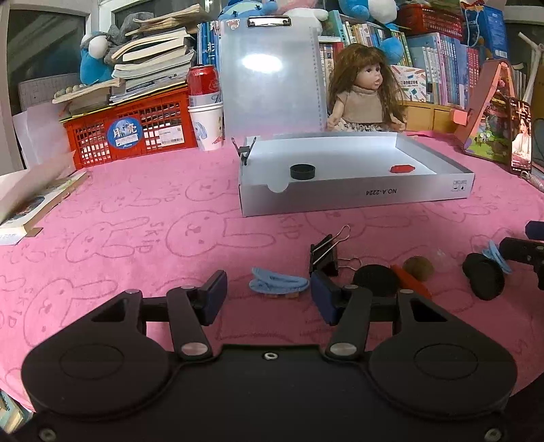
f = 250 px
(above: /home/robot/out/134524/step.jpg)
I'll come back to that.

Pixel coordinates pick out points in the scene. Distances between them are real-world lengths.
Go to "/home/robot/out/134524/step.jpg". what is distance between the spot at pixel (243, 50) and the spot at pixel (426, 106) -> Approximately 50.0 centimetres.
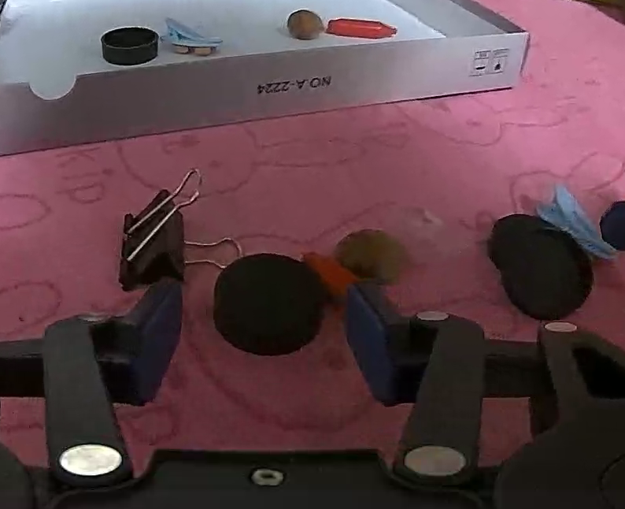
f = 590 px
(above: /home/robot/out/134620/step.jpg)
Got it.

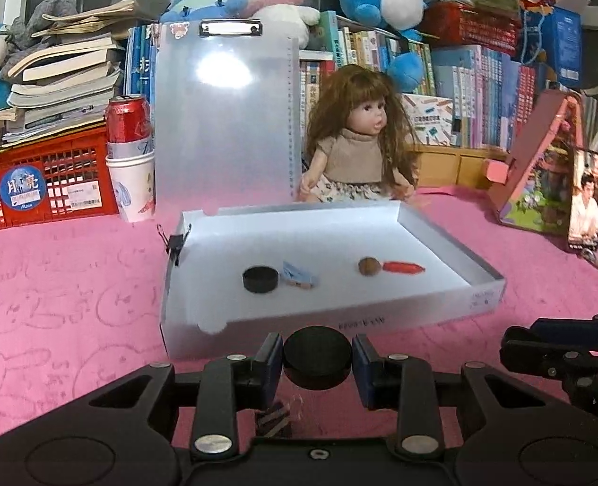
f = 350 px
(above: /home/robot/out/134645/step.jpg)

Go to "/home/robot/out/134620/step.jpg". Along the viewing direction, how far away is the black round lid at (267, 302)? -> Close to 17.7 centimetres.
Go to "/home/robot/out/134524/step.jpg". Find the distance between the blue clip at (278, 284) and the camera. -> Somewhere near 16.6 centimetres.
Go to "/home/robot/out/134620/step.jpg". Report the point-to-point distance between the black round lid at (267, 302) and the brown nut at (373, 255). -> Around 3.9 centimetres, point to point.
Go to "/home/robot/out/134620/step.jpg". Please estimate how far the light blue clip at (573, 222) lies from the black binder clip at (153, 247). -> Somewhere around 16.0 centimetres.
